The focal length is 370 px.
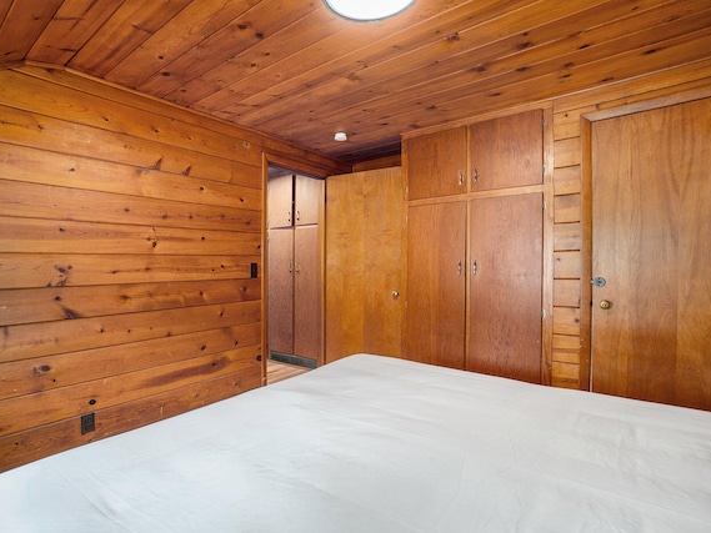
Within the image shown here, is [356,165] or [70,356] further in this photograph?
[356,165]

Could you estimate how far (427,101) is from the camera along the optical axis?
2.50m

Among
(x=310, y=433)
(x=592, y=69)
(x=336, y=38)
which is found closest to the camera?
(x=310, y=433)

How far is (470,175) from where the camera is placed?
109 inches

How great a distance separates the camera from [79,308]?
1.99 m

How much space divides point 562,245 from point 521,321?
0.56 metres

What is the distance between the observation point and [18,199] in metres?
1.78

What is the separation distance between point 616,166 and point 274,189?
323 centimetres

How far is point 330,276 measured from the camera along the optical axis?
373 centimetres

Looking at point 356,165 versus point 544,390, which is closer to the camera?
point 544,390

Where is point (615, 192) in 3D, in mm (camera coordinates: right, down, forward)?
(1559, -444, 2293)

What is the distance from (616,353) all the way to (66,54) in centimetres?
347

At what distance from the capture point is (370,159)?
154 inches

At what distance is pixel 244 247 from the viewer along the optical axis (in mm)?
2900

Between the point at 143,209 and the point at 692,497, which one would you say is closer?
the point at 692,497

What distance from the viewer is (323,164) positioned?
371cm

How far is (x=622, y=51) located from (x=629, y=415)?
5.91ft

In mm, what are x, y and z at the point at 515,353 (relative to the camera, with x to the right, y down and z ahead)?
(1088, 599, 2577)

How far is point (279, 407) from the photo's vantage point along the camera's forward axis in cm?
119

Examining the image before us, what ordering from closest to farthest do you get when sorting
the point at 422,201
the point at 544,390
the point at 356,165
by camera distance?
1. the point at 544,390
2. the point at 422,201
3. the point at 356,165

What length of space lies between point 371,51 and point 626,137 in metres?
1.61

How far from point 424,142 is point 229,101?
1514 millimetres

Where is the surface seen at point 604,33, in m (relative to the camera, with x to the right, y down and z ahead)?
(1.15, -1.09, 1.77)
